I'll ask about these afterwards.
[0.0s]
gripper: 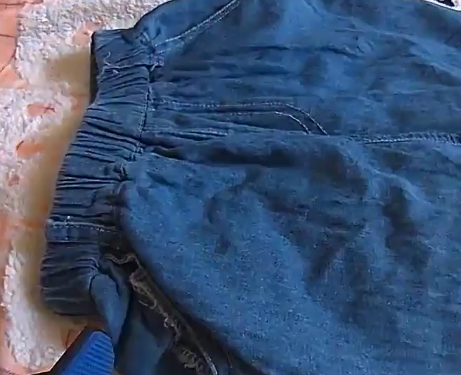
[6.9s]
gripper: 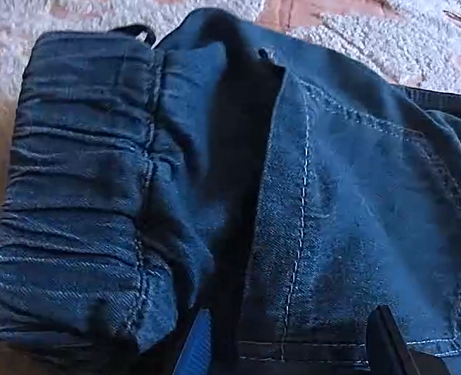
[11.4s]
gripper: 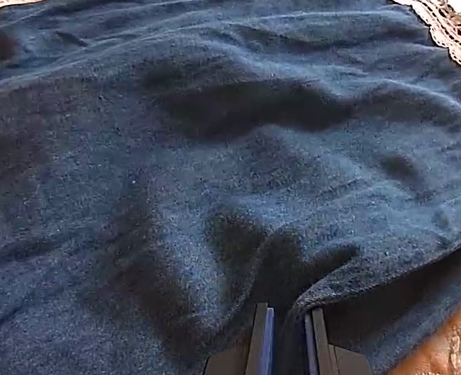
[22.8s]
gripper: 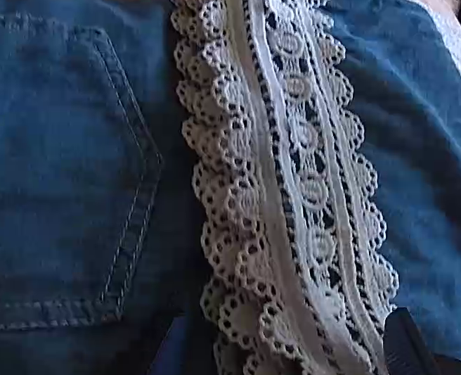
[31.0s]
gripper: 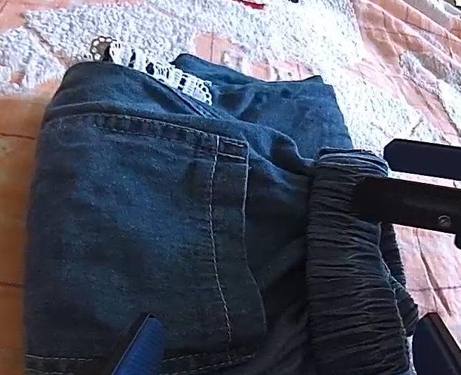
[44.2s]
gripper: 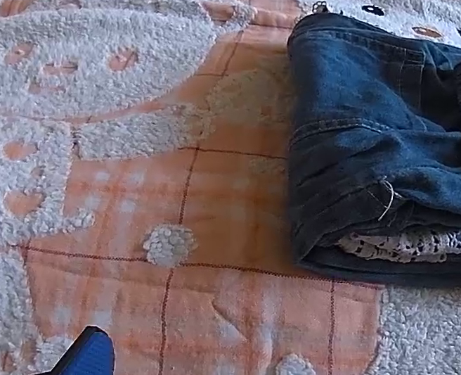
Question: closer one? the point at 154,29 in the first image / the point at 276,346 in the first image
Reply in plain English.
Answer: The point at 276,346 in the first image.

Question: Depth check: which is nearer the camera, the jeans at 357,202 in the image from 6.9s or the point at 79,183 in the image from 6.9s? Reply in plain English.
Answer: The point at 79,183 in the image from 6.9s is closest.

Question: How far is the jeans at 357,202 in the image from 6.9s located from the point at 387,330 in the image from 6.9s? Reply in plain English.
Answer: 51 mm or so.

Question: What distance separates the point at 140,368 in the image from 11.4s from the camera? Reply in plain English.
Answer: Maybe 116 mm.

